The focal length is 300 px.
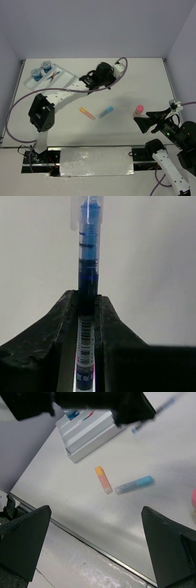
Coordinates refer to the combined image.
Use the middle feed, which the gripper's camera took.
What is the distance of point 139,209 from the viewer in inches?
12.81

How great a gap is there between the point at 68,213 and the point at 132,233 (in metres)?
0.076

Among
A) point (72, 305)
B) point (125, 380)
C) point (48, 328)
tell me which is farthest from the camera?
point (72, 305)

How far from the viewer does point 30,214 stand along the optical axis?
1.130 feet

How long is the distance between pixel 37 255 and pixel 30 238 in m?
0.023

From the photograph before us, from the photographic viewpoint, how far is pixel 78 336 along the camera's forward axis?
0.141 metres

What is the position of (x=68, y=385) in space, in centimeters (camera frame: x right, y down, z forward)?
(-1.1, 3.5, 12.0)

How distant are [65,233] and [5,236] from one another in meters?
0.072

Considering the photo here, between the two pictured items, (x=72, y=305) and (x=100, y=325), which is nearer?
(x=100, y=325)

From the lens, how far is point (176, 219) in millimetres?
319

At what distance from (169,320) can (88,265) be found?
7.85 inches

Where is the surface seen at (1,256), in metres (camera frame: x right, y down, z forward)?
(-0.112, -0.043, 0.347)

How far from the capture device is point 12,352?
0.255 ft

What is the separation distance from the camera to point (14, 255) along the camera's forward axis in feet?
1.131

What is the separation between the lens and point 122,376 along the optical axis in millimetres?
38

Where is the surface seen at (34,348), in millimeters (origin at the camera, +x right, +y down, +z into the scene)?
(-17, 14, 83)

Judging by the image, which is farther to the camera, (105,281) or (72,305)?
(105,281)

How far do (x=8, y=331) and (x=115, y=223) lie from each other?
6.63 inches

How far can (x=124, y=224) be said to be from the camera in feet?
1.073

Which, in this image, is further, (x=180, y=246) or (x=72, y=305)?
(x=180, y=246)

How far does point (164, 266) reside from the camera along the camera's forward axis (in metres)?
0.318

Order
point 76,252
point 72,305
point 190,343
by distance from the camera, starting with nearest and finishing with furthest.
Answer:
1. point 72,305
2. point 190,343
3. point 76,252

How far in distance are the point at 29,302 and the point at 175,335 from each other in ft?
0.532
